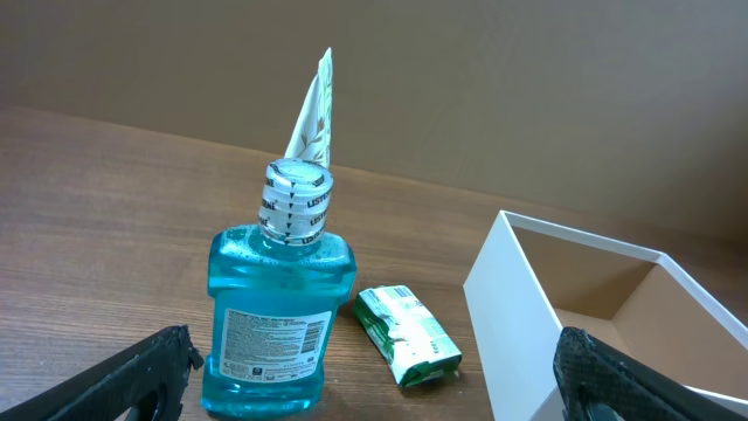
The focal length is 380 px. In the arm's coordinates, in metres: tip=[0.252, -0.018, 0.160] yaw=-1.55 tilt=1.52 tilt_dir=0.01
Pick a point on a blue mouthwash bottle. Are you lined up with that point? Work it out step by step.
Blue mouthwash bottle: pixel (278, 297)
Spot straight below the gripper: below the picture
Offset right in the picture ≈ -0.032 m
Offset up in the picture ≈ 0.078 m
Picture right, in the arm's axes = (cos(yaw), sin(yaw)) = (cos(-1.55), sin(-1.55)) = (0.021, -1.000)
Picture up, in the arm's axes = (-sin(yaw), cos(yaw)) = (1.000, 0.021)
Move = offset right * picture right + offset up * picture up = -0.032 * (0.021, -1.000) + 0.078 * (1.000, 0.021) = (0.077, 0.034) m
Goal = tip + move = (0.252, -0.018) + (0.077, 0.034) = (0.329, 0.016) m
Length of the move = sqrt(0.077^2 + 0.034^2) = 0.084 m
Lined up (within 0.02 m)? 0.084 >= 0.02, so no
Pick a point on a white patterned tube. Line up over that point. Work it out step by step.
White patterned tube: pixel (312, 111)
Spot straight below the gripper: below the picture
Offset right in the picture ≈ -0.043 m
Offset up in the picture ≈ 0.190 m
Picture right, in the arm's axes = (cos(yaw), sin(yaw)) = (cos(-1.55), sin(-1.55)) = (0.021, -1.000)
Picture up, in the arm's axes = (-sin(yaw), cos(yaw)) = (1.000, 0.021)
Move = offset right * picture right + offset up * picture up = -0.043 * (0.021, -1.000) + 0.190 * (1.000, 0.021) = (0.189, 0.047) m
Goal = tip + move = (0.252, -0.018) + (0.189, 0.047) = (0.441, 0.029) m
Length of the move = sqrt(0.189^2 + 0.047^2) = 0.195 m
Lined up already (within 0.02 m)? 0.195 >= 0.02, so no
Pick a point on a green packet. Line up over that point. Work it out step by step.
Green packet: pixel (407, 335)
Spot straight below the gripper: below the picture
Offset right in the picture ≈ 0.065 m
Offset up in the picture ≈ 0.149 m
Picture right, in the arm's axes = (cos(yaw), sin(yaw)) = (cos(-1.55), sin(-1.55)) = (0.021, -1.000)
Picture up, in the arm's axes = (-sin(yaw), cos(yaw)) = (1.000, 0.021)
Move = offset right * picture right + offset up * picture up = 0.065 * (0.021, -1.000) + 0.149 * (1.000, 0.021) = (0.150, -0.062) m
Goal = tip + move = (0.252, -0.018) + (0.150, -0.062) = (0.402, -0.080) m
Length of the move = sqrt(0.150^2 + (-0.062)^2) = 0.162 m
Lined up already (within 0.02 m)? 0.162 >= 0.02, so no
